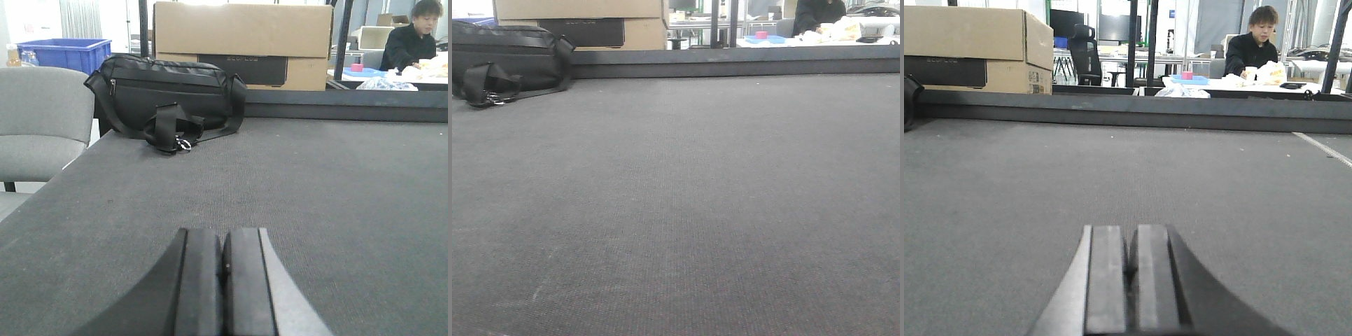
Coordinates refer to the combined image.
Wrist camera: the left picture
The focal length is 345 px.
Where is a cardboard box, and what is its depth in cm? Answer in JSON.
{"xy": [241, 43], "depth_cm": 88.1}
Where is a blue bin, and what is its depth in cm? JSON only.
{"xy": [65, 53], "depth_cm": 137.6}
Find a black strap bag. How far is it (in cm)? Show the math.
Position in the image: (168, 95)
Opposite edges: (95, 96), (243, 115)
Apparent size = √((243 - 95)² + (115 - 96)²) = 149 px
Physical size ≈ 32.7 cm
Distance = focal length × physical size / apparent size = 345 × 32.7 / 149 = 75.7 cm
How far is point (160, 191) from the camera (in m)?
0.51
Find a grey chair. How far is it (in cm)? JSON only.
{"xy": [38, 119], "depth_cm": 115.1}
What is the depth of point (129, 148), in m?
0.69
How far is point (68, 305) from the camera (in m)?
0.30
